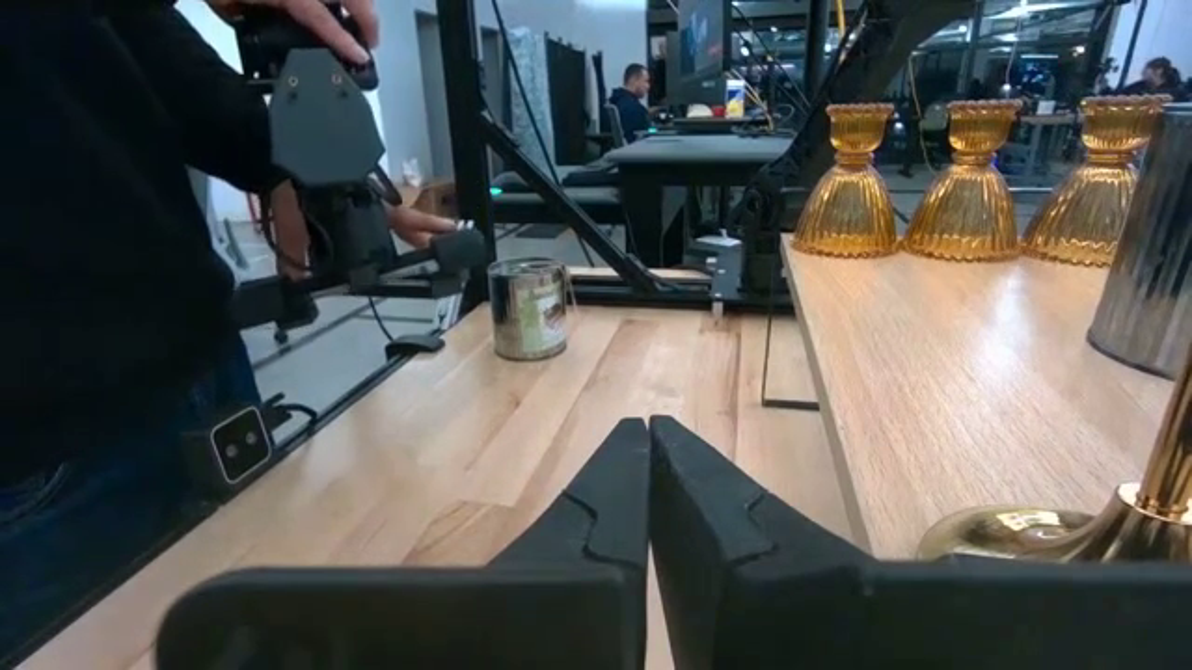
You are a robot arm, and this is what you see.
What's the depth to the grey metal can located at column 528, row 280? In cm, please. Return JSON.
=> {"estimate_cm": 59.3}
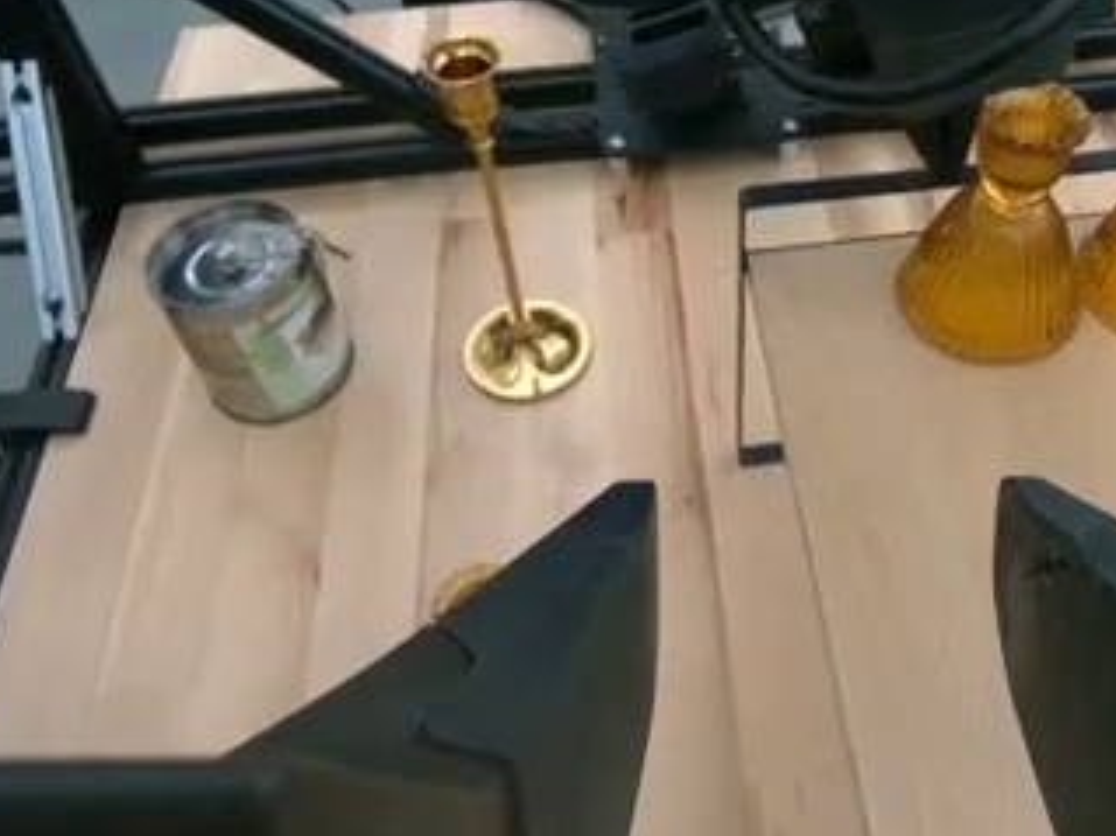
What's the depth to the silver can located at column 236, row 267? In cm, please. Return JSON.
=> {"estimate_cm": 53.8}
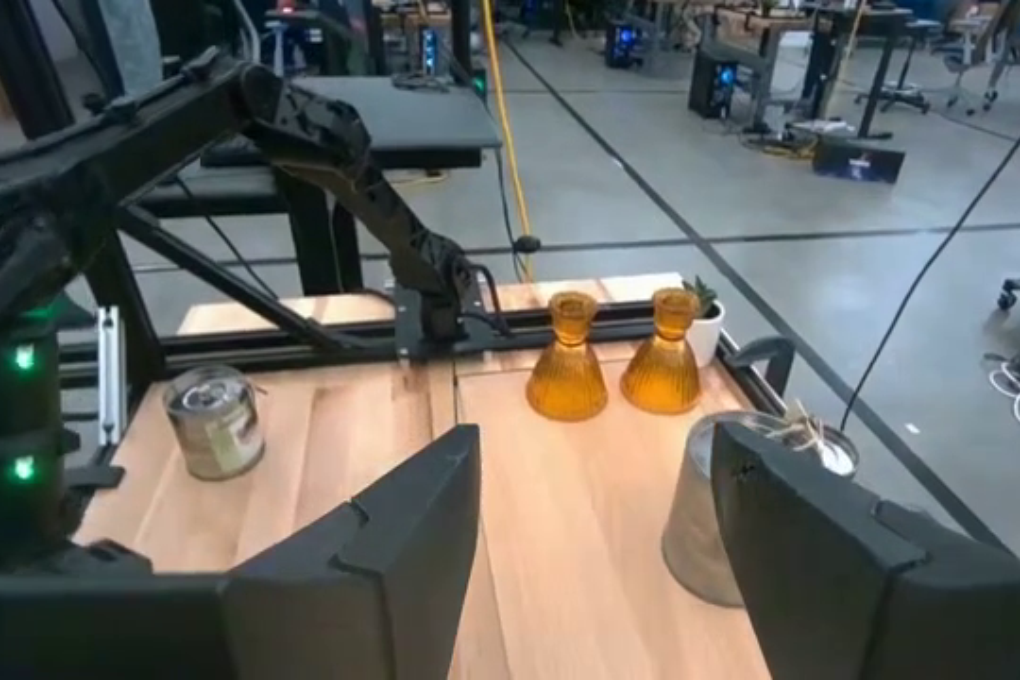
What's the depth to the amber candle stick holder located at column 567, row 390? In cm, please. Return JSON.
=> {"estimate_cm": 49.7}
